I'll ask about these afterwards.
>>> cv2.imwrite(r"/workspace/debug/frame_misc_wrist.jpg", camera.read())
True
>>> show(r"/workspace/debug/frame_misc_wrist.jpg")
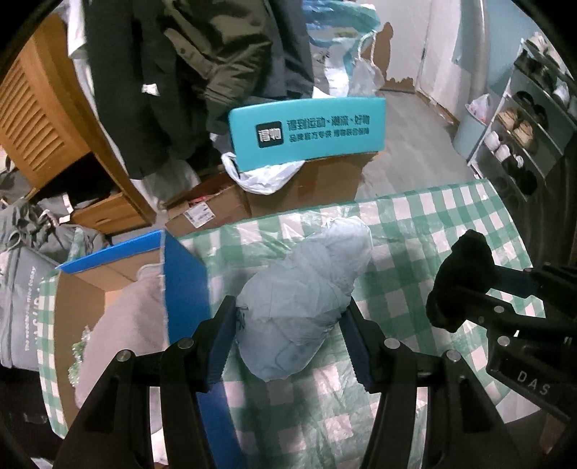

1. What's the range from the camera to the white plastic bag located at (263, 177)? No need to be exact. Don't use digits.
forty-five centimetres
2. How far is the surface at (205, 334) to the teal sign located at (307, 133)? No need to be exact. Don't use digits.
forty-three centimetres
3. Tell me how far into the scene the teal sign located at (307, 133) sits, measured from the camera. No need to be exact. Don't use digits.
forty-one centimetres
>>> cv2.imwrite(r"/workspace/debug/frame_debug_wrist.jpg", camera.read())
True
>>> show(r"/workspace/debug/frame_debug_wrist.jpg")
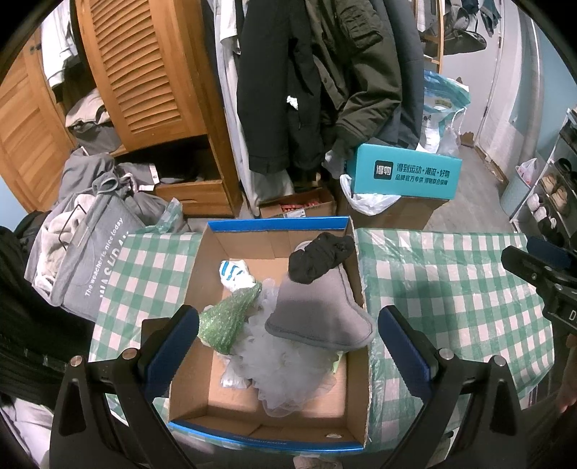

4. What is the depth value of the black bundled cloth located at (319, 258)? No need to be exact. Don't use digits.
twenty-five centimetres
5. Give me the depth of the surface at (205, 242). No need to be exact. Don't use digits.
thirty-three centimetres
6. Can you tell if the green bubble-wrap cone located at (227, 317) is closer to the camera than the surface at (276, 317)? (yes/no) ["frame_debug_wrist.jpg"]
no
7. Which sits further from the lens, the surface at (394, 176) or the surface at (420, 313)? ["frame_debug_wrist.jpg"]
the surface at (394, 176)
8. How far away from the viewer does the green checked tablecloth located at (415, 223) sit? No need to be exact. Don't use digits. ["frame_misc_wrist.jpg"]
thirty-one centimetres
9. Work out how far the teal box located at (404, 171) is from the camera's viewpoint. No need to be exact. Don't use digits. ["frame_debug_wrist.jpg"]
fifty-one centimetres
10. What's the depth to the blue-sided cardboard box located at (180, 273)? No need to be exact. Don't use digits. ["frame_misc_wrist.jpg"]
twenty-one centimetres
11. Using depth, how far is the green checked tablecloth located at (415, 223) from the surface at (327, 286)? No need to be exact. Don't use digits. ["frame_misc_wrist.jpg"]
twenty-nine centimetres
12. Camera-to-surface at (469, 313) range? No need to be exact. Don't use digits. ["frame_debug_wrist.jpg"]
thirty-two centimetres
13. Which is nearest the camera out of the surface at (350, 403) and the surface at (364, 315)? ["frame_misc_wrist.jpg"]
the surface at (350, 403)
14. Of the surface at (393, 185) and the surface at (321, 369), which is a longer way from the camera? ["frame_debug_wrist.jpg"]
the surface at (393, 185)
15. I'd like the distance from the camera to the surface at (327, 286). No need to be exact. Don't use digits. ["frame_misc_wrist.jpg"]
ten centimetres
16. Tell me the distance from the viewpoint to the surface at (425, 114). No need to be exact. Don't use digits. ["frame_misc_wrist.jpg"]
one hundred thirteen centimetres
